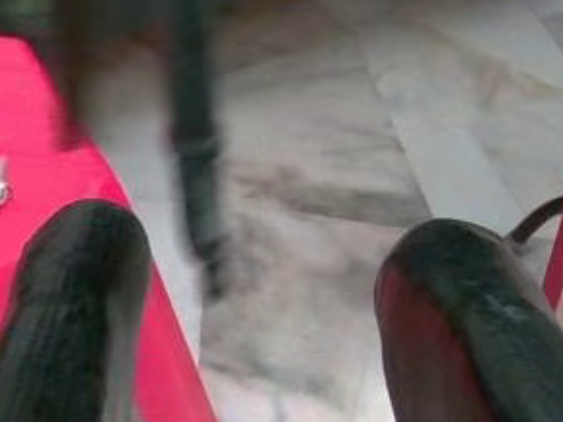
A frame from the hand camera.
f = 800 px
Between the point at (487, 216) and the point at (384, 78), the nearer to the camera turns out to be the point at (487, 216).
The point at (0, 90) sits 61.3 centimetres from the camera.
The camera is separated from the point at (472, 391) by 7.2 centimetres.
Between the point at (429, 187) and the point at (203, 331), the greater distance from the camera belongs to the point at (429, 187).
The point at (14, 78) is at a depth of 62.2 centimetres.
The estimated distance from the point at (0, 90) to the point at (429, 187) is 70.0 centimetres.
